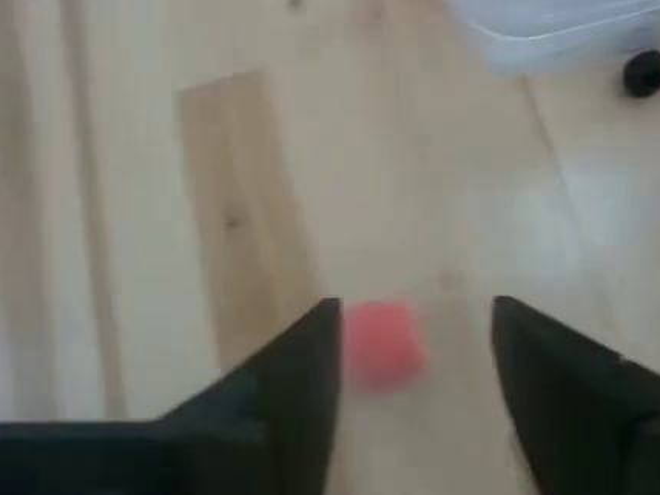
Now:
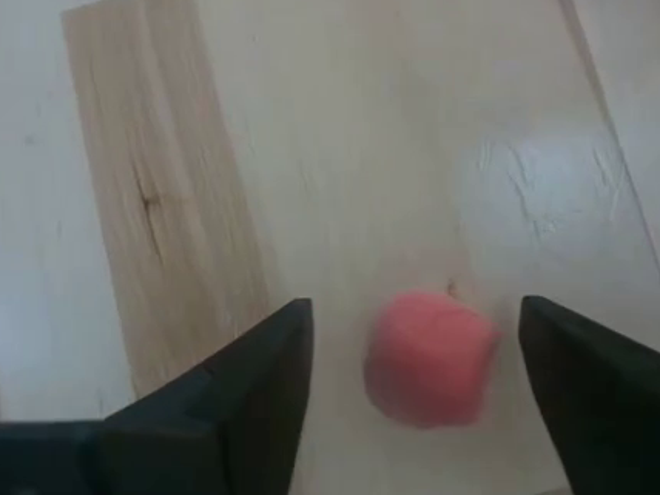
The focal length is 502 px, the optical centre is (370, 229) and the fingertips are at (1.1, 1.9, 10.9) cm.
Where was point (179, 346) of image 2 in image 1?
[247, 323]
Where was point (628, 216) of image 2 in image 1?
[574, 242]
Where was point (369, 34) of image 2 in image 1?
[389, 108]
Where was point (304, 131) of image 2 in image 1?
[342, 176]
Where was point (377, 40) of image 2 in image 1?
[394, 112]
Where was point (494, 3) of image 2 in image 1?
[476, 88]
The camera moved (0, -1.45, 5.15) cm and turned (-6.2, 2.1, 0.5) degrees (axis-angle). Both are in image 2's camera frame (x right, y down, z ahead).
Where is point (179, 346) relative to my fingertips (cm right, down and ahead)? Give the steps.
Same point in image 1: (247, 323)
Lens distortion: small
Corrected for the turn = (247, 323) rotated by (6.2, -2.1, -0.5) degrees = (230, 269)
Shift in y = 269 − 346 = -77 px
Pixels from centre = 269 − 229 = 40 px
Depth = (focal length × move down − pixels from centre × move ahead) ÷ shift = (502 × (-1.45) − 40 × 5.15) ÷ (-77) = (-727.9 − 206) ÷ (-77) = -933.9 ÷ (-77) = 12.1 cm
Right of the camera = (x − centre x) × depth ÷ focal length = (179 − 370) × 12.1 ÷ 502 = -4.6 cm
Down from the camera = (y − centre y) × depth ÷ focal length = (346 − 229) × 12.1 ÷ 502 = 2.8 cm
From the fingertips = (right, down, depth) − fingertips = (-4.6, 2.8, 12.1) − (1.1, 1.9, 10.9) = (-5.7, 0.9, 1.2) cm
Between the fingers? no
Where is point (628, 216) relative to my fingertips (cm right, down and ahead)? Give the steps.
Same point in image 1: (574, 242)
Lens distortion: small
Corrected for the turn = (574, 242) rotated by (6.2, -2.1, -0.5) degrees = (553, 186)
Shift in x = 553 − 628 = -75 px
Pixels from centre = 553 − 370 = 183 px
Depth = (focal length × move right − pixels from centre × move ahead) ÷ shift = (502 × 0 − 183 × 5.15) ÷ (-75) = (0 − 942.45) ÷ (-75) = -942.45 ÷ (-75) = 12.6 cm
Right of the camera = (x − centre x) × depth ÷ focal length = (628 − 370) × 12.6 ÷ 502 = 6.5 cm
Down from the camera = (y − centre y) × depth ÷ focal length = (216 − 229) × 12.6 ÷ 502 = -0.3 cm
From the fingertips = (right, down, depth) − fingertips = (6.5, -0.3, 12.6) − (1.1, 1.9, 10.9) = (5.4, -2.2, 1.7) cm
Between the fingers? no
